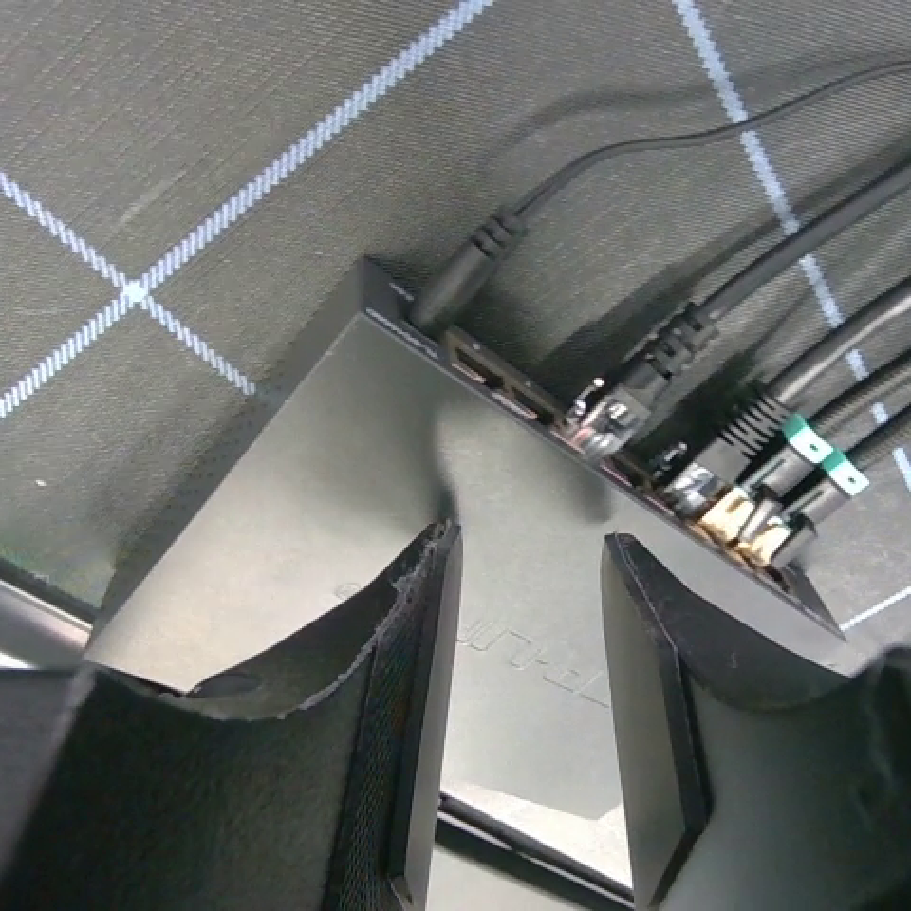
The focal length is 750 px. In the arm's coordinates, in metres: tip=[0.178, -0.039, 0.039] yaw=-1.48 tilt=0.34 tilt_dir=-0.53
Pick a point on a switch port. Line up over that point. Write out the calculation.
Switch port: at (505, 386)
Spot straight below the gripper: (520, 525)
Gap right in the image ≈ -0.001 m
Gap up in the image ≈ 0.027 m
Image right, in the arm's axes = (cos(yaw), sin(yaw)) = (cos(-1.48), sin(-1.48)) = (0.091, -0.996)
Image up, in the arm's axes = (-sin(yaw), cos(yaw)) = (0.996, 0.091)
Move = gap right · image right + gap up · image up = -0.001 · (0.091, -0.996) + 0.027 · (0.996, 0.091) = (0.027, 0.003) m
Goal = tip + move = (0.178, -0.039) + (0.027, 0.003) = (0.205, -0.036) m
Length of the move = √(0.027² + 0.003²) = 0.027 m
Lined up already (within 0.02 m)? 0.027 ≥ 0.02, so no
